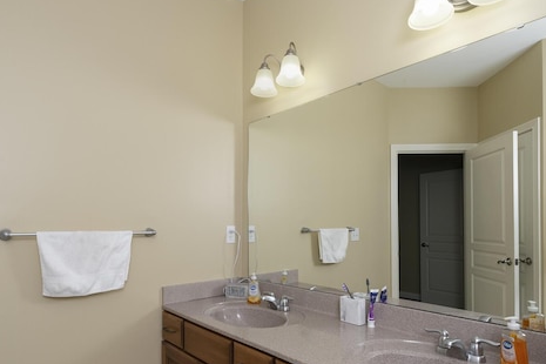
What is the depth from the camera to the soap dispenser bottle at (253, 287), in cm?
193.0
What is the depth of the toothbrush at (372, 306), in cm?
144.5
